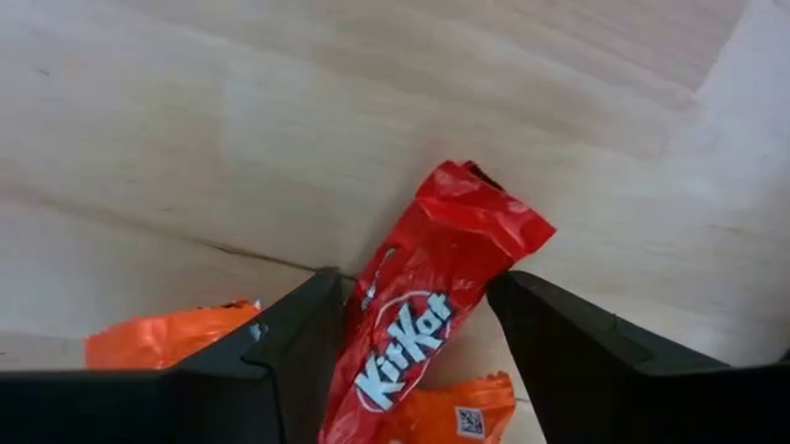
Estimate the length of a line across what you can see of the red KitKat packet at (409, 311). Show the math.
True size ≈ 2.7 cm
Opposite edges: (363, 271), (445, 342)
Size in the image = √((445 - 363)² + (342 - 271)²) = 108 px
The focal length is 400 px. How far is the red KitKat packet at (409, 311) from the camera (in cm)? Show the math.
Distance = focal length · true size / size in the image = 400 · 2.7 / 108 = 10.0 cm
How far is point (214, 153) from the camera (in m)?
0.092
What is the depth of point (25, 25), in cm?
7.8
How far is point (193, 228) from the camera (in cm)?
9.9
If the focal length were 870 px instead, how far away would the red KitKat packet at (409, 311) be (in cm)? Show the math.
Distance = focal length · true size / size in the image = 870 · 2.7 / 108 = 21.8 cm
